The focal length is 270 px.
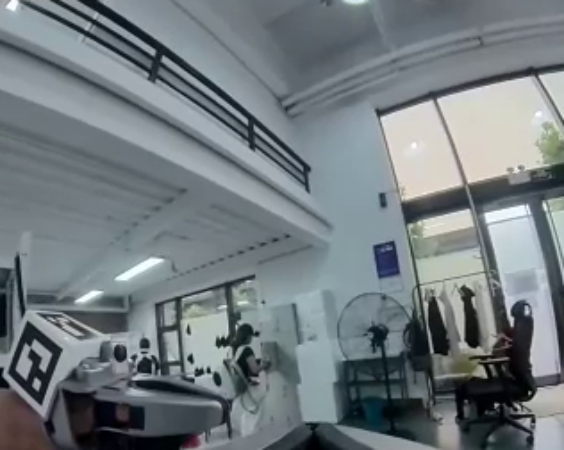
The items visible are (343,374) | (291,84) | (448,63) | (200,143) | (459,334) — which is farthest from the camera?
(291,84)

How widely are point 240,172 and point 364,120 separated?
251.4cm

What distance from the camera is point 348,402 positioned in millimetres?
2720

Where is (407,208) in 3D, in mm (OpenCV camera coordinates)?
(1665, -277, 3431)

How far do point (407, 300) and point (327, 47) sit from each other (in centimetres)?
418.2

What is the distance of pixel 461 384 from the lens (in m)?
1.994

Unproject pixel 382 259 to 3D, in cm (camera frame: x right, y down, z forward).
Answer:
(126.3, 40.8, 322.6)

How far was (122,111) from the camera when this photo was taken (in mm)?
1610

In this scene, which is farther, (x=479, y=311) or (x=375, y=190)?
(x=375, y=190)

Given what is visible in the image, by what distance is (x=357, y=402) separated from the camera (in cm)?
270.2

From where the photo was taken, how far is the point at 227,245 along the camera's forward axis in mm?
4040

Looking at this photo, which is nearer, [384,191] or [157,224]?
[157,224]

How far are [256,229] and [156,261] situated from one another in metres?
1.332

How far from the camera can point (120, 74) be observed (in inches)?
61.22

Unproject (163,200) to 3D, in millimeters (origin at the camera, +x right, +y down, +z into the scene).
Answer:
(-1195, -271, 2715)

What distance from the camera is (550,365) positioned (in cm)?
195.8

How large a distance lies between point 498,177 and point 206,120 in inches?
135.86

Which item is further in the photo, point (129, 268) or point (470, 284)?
point (129, 268)

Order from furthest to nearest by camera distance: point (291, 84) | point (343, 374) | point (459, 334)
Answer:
point (291, 84), point (343, 374), point (459, 334)

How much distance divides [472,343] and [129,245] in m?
4.057

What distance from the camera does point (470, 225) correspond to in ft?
9.858

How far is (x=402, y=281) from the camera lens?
302.5cm

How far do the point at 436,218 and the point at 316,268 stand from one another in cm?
175.9
